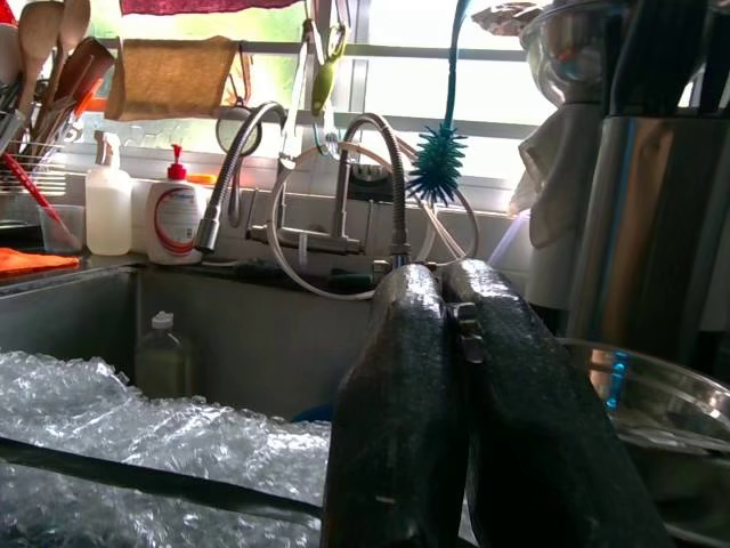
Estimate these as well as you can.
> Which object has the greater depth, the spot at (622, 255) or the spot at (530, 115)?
The spot at (530, 115)
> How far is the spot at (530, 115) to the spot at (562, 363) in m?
0.646 m
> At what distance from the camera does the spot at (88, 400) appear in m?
0.249 m
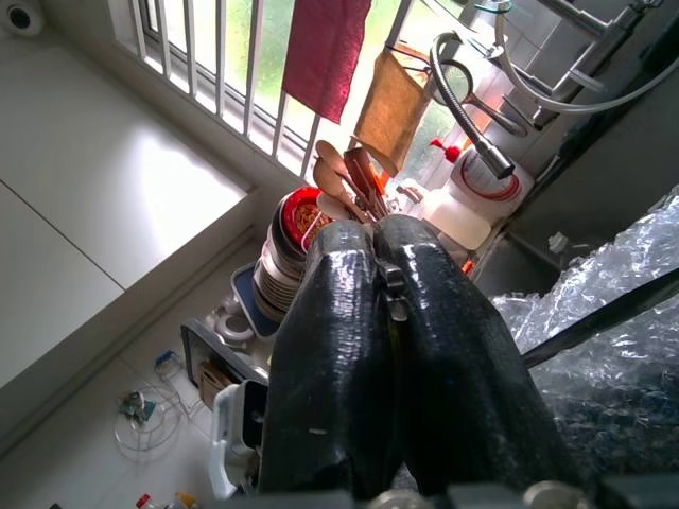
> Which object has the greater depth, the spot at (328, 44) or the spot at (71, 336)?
The spot at (71, 336)
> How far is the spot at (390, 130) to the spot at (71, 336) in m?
0.853 m
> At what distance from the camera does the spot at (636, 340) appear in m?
0.153 m
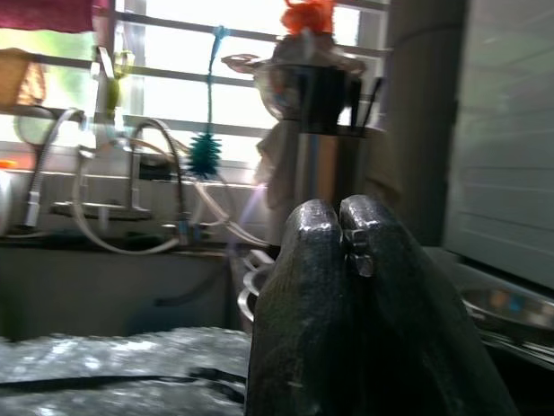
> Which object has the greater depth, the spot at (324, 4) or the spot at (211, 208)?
The spot at (211, 208)
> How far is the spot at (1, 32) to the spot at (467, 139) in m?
0.911 m
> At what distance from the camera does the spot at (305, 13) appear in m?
0.581 m
